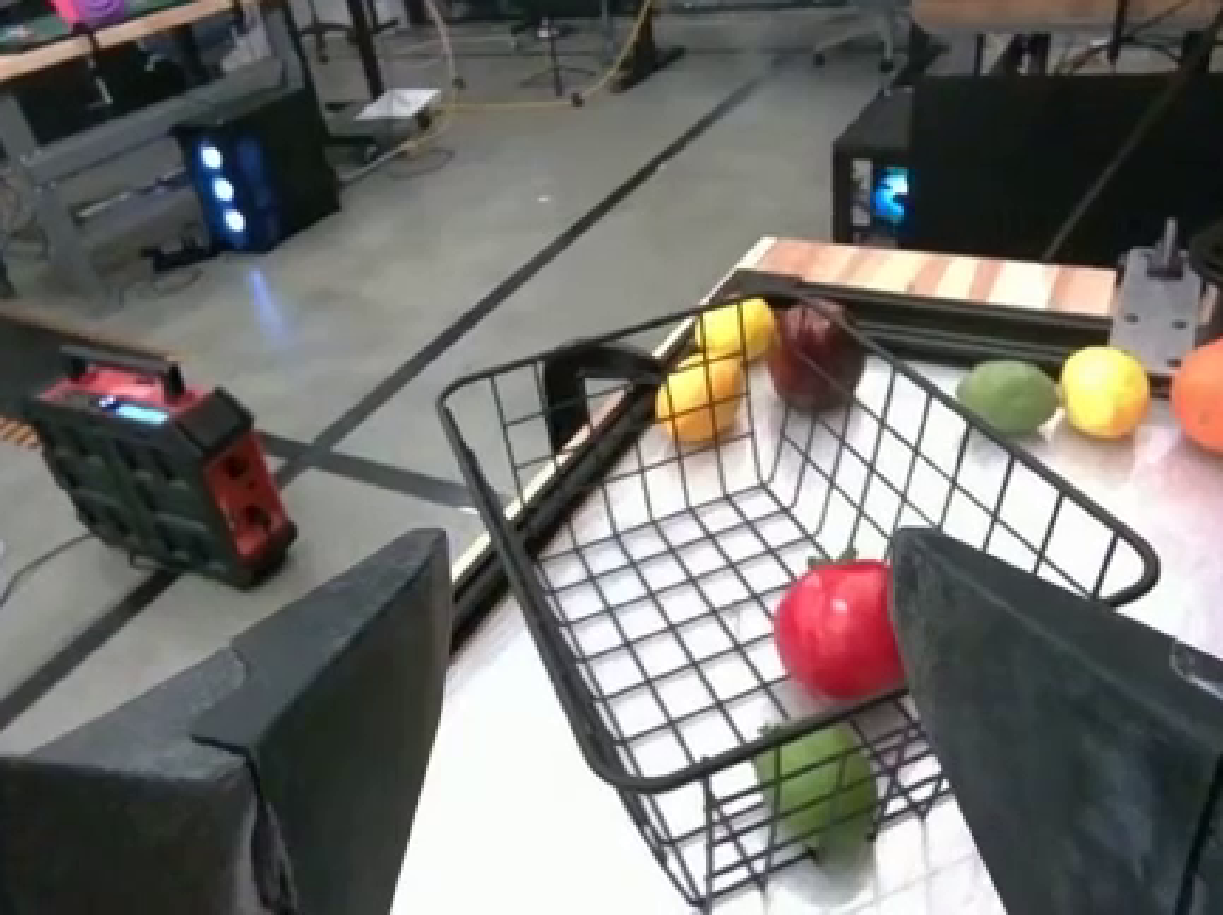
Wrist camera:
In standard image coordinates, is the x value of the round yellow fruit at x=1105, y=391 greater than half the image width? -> Yes.
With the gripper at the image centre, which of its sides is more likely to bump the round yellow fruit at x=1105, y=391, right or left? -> Right.
